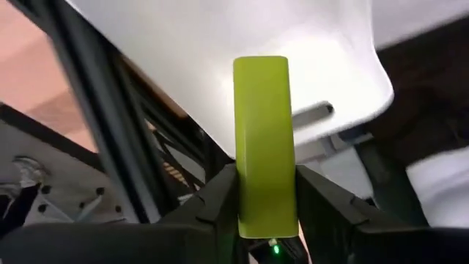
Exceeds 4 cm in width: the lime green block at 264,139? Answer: No
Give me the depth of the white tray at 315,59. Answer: 23.3 cm
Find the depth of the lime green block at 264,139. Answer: 9.6 cm
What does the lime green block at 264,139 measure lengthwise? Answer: 7.3 cm
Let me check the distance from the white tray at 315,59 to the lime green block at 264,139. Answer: 17.1 cm
